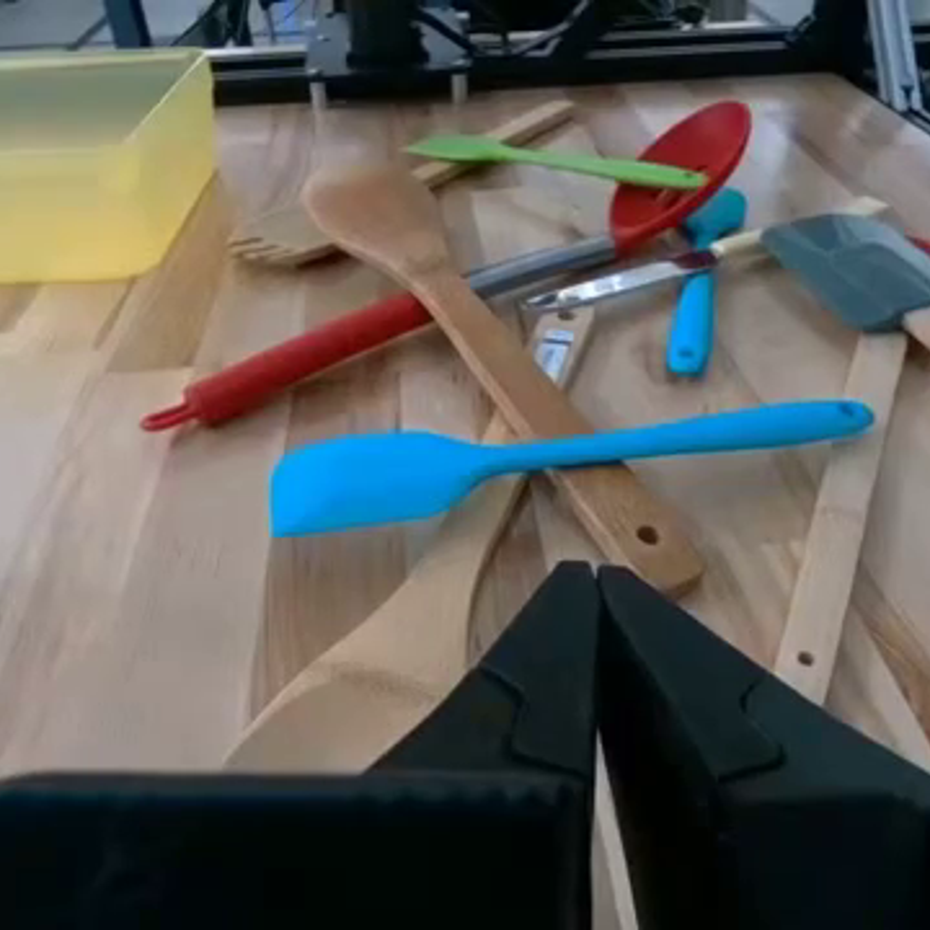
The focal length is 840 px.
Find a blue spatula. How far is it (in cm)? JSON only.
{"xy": [370, 479], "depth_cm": 26.1}
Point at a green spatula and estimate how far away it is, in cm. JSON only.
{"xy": [445, 145], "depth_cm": 52.7}
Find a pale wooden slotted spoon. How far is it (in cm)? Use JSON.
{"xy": [280, 236], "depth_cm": 44.0}
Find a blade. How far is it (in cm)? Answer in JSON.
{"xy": [634, 280], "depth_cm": 39.0}
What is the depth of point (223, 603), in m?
0.255
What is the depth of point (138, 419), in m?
0.327
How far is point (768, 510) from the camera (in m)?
0.280
